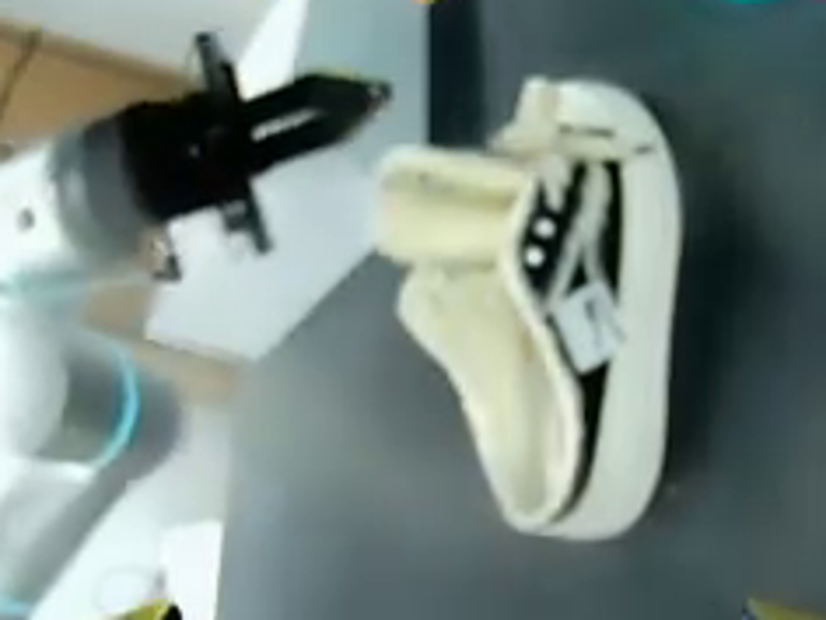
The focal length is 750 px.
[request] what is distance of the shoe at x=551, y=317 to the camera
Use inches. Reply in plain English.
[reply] The shoe at x=551, y=317 has a depth from the camera of 13.2 inches.
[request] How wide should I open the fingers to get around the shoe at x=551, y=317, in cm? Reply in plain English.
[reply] The real-world width of the shoe at x=551, y=317 is close to 14.0 centimeters.
